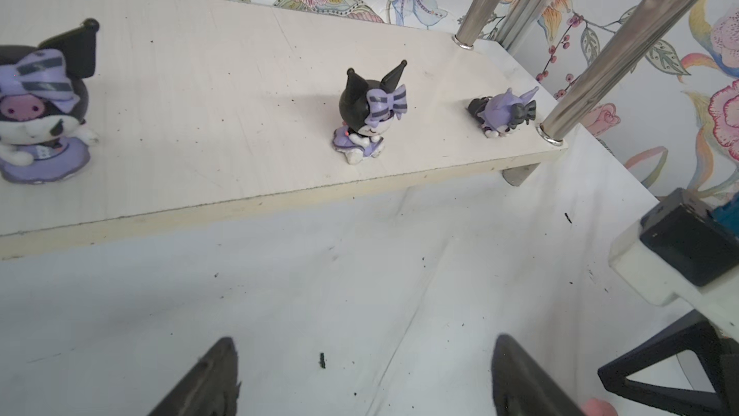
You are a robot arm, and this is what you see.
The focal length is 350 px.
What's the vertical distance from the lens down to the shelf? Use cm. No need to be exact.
It's 15cm up.
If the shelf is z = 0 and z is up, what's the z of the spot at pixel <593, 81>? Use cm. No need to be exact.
It's 6cm up.
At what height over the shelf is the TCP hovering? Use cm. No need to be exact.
The drop is 6cm.
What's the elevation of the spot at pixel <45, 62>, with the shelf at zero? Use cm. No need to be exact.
Its height is 6cm.
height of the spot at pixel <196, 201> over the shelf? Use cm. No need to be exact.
It's 0cm up.
